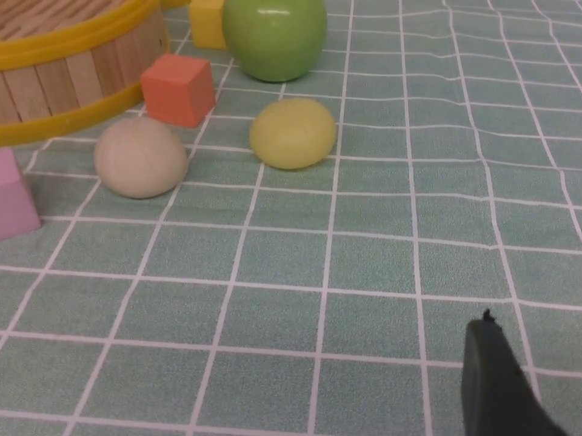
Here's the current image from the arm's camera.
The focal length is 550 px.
How far away from the viewer does point (x=436, y=341) sit? I need it in mm.
234
Say the depth of point (x=125, y=244). I need it in mm.
300
Checking: how far is point (x=122, y=406) from point (x=581, y=311)? I need it in mm.
200
Not the pixel distance, the real one: how far is point (x=171, y=169) from point (x=375, y=237)? I need it in mm.
123
distance camera point (x=581, y=311)
I need it in mm.
236
Of the two, point (x=171, y=169) and point (x=518, y=278), which is closest to the camera?
point (x=518, y=278)
